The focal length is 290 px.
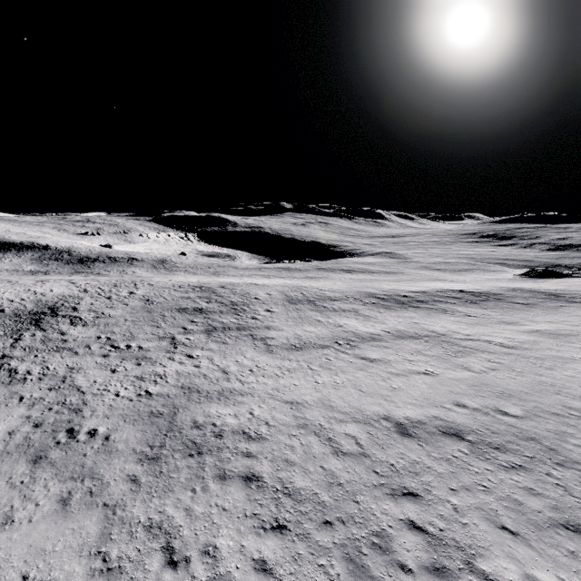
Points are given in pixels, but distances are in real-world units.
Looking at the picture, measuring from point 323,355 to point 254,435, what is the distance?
9.99 m

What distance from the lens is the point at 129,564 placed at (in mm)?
7379

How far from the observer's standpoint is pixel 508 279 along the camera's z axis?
65562 mm

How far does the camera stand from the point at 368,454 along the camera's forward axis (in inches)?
426

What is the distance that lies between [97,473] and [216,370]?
29.4ft

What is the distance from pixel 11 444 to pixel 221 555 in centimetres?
1164

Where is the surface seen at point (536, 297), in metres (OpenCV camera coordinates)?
(32.89, 0.91, 38.91)

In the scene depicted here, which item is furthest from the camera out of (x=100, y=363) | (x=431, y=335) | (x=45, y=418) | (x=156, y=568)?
(x=431, y=335)

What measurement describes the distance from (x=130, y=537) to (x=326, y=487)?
228 inches

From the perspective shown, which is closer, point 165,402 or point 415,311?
point 165,402

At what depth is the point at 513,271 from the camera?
78688mm

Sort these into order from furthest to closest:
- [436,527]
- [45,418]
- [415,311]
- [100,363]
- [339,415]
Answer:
[415,311], [100,363], [45,418], [339,415], [436,527]

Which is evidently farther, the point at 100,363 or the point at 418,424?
the point at 100,363

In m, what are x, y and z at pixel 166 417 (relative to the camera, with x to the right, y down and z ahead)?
(-6.04, 6.17, 14.15)

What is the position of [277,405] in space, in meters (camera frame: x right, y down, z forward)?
(-0.67, 5.81, 14.69)

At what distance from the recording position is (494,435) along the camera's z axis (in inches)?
453

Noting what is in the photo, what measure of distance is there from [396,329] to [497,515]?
19.9 metres

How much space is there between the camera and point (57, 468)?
11070 mm

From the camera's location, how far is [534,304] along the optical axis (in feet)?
118

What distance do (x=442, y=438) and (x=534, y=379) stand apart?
8.92 m

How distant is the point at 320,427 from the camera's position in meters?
12.7

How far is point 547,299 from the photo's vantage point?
37.9 m
